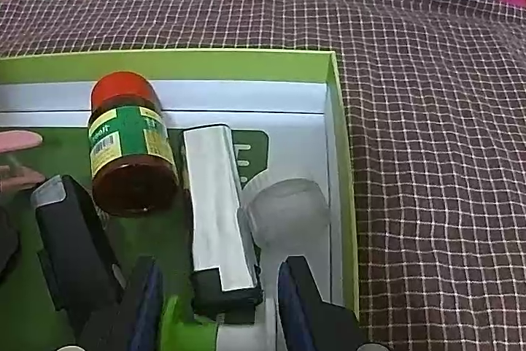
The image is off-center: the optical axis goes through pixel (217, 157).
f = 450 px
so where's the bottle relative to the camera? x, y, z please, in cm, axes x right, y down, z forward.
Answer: (-2.8, 0.1, 14.9)
